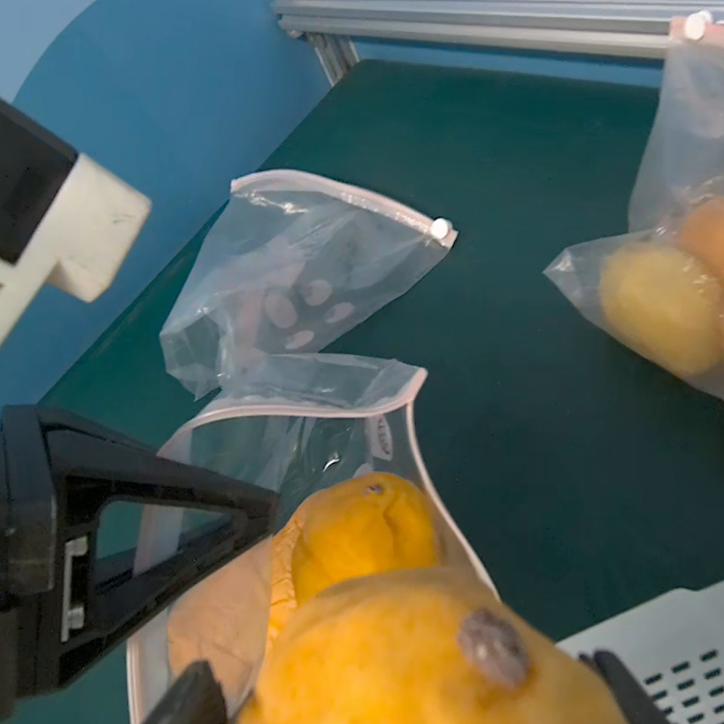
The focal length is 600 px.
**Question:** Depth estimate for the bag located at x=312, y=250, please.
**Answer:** Around 49.8 centimeters.

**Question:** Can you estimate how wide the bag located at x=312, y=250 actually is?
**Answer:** Looks like 22.0 centimeters.

